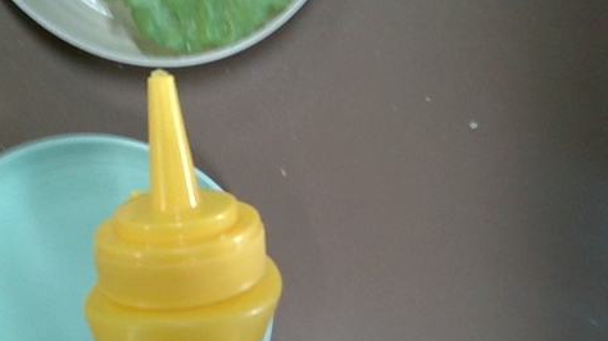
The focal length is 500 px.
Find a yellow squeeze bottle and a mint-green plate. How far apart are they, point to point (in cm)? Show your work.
Yellow squeeze bottle: pixel (182, 300), depth ~ 9.7 cm
Mint-green plate: pixel (3, 276), depth ~ 28.7 cm
Offset across the image ~ 12.9 cm
Depth offset = 28.7 - 9.7 = 19.0 cm
Distance = sqrt(offset across the image**2 + depth offset**2) = sqrt(12.9**2 + 19.0**2) = 23.0 cm
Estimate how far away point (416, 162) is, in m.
0.314
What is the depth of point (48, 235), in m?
0.285
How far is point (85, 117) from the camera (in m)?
0.283
